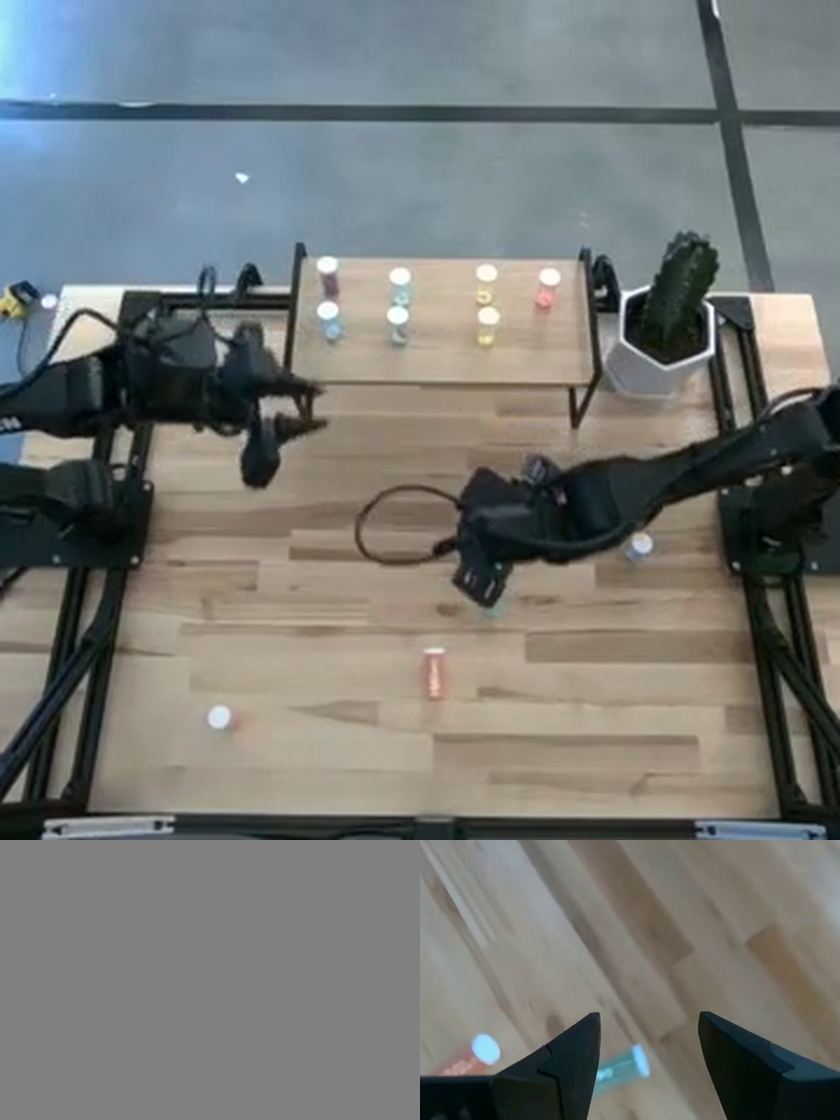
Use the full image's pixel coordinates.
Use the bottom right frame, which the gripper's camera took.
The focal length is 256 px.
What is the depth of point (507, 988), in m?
0.24
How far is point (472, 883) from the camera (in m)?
0.26
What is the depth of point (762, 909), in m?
0.26
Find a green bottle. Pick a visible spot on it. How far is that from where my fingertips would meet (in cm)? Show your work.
Where the fingertips would meet: at (653, 1022), depth ~ 10.9 cm
Green bottle: at (622, 1065), depth ~ 23.5 cm
Ahead = object depth - fingertip depth = 23.5 - 10.9 = 12.6 cm
Right of the fingertips ~ -1.7 cm
Down from the fingertips ~ 6.1 cm
Straight-line distance = sqrt(ahead**2 + right**2 + down**2) = sqrt(12.6**2 + (-1.7)**2 + 6.1**2) = 14.1 cm
